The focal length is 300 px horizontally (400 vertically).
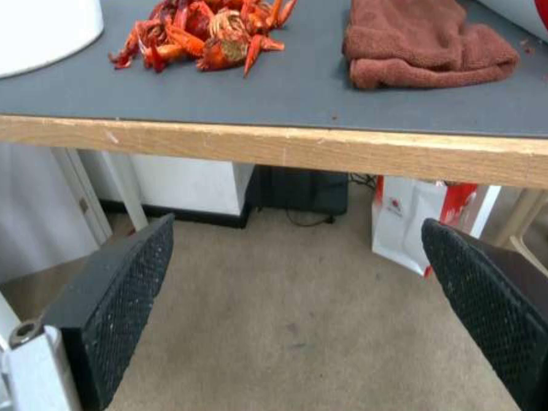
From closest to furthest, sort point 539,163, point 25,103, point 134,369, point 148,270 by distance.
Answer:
1. point 148,270
2. point 539,163
3. point 25,103
4. point 134,369

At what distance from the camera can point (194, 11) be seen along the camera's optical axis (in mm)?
332

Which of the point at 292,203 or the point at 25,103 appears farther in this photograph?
the point at 292,203

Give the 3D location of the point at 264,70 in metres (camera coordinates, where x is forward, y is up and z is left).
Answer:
(0.287, 0.097, 0.010)

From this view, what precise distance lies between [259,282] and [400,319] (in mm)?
440

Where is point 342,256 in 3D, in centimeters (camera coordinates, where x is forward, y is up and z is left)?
(101.9, -13.1, -23.1)

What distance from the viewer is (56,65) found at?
339mm

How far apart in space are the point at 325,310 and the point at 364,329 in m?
0.120

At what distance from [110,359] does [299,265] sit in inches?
37.72

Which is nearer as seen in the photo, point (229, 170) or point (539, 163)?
point (539, 163)

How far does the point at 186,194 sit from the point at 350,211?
2.061 feet

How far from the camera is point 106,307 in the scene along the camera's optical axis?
0.249ft

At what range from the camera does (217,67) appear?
296 mm

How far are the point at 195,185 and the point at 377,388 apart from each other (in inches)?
30.71

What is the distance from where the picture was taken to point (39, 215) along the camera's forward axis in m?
1.027

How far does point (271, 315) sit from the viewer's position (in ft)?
3.032

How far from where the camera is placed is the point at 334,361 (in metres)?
0.826

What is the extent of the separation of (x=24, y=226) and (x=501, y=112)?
4.310ft

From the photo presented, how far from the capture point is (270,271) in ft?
3.333

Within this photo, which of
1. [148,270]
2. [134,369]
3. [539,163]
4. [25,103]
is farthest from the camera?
[134,369]

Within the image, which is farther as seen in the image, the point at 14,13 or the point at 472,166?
the point at 14,13

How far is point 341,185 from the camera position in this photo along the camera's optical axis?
1.166 meters

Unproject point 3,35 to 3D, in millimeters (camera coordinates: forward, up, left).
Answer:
(313, 134, 285)
